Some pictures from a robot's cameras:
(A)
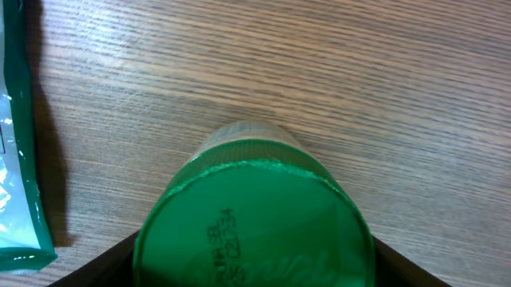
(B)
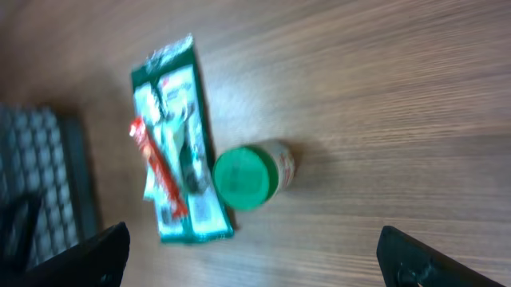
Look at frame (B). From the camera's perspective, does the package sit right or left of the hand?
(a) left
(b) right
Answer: a
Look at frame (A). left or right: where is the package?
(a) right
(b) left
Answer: b
